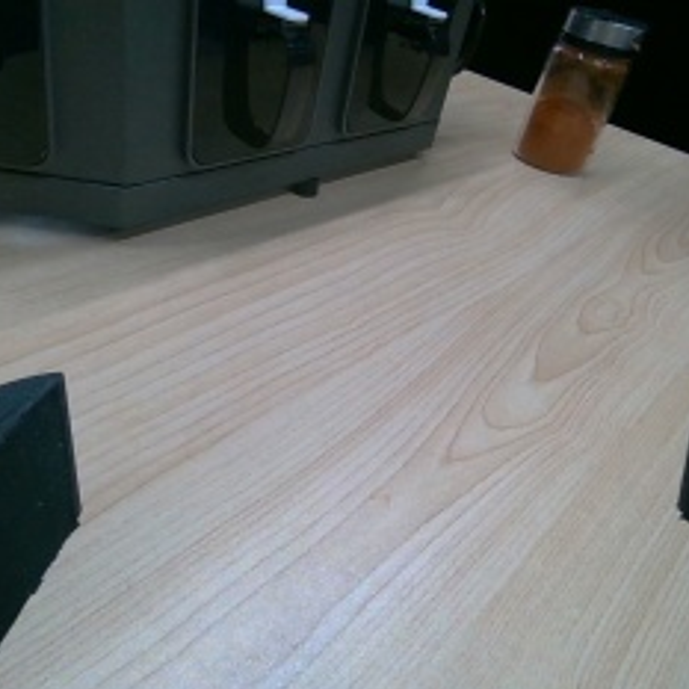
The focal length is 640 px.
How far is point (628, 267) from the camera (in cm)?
39.1
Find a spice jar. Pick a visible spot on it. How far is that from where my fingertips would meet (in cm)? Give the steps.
Where the fingertips would meet: pixel (365, 398), depth ≈ 11.4 cm
Spice jar: pixel (575, 90), depth ≈ 46.5 cm
Forward = object depth - fingertip depth = 46.5 - 11.4 = 35.1 cm
Right of the fingertips ≈ 18.3 cm
Down from the fingertips ≈ -20.1 cm
Distance = √(forward² + right² + down²) = √(35.1² + 18.3² + (-20.1)²) = 44.4 cm
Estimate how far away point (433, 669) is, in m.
0.169
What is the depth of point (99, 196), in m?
0.297
